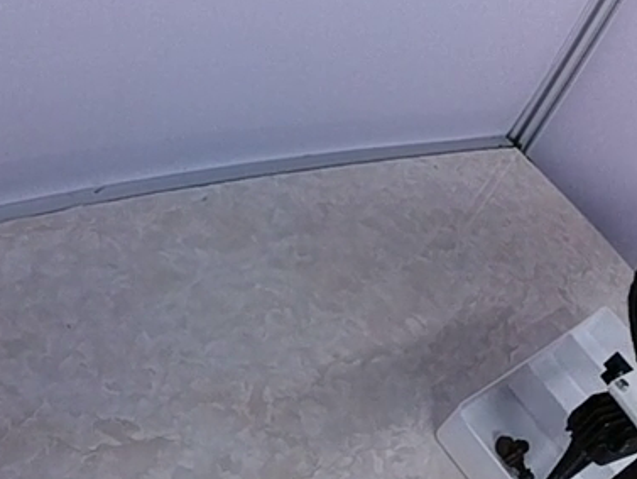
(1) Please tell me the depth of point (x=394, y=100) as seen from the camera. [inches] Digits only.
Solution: 26.9
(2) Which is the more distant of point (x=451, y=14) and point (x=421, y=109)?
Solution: point (x=421, y=109)
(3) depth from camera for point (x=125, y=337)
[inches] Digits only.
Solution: 15.7
